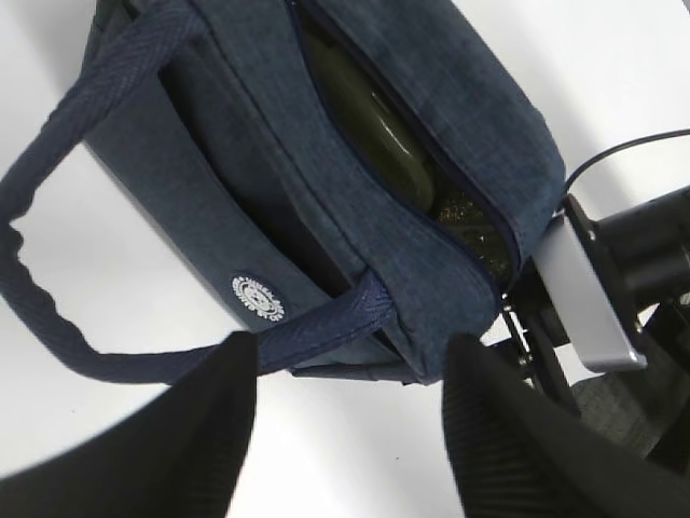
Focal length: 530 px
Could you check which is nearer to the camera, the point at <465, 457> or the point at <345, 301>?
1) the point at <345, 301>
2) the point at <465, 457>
2
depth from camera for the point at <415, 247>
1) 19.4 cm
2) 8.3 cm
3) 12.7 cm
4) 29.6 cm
1
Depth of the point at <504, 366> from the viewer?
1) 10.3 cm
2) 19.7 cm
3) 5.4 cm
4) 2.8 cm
1
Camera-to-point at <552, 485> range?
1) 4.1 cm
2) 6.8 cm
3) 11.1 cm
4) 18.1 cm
2
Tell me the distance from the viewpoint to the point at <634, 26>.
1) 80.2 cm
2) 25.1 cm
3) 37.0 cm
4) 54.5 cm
4
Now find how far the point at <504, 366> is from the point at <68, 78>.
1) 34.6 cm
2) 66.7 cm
1
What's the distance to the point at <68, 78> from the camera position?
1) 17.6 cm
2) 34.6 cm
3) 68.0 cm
2
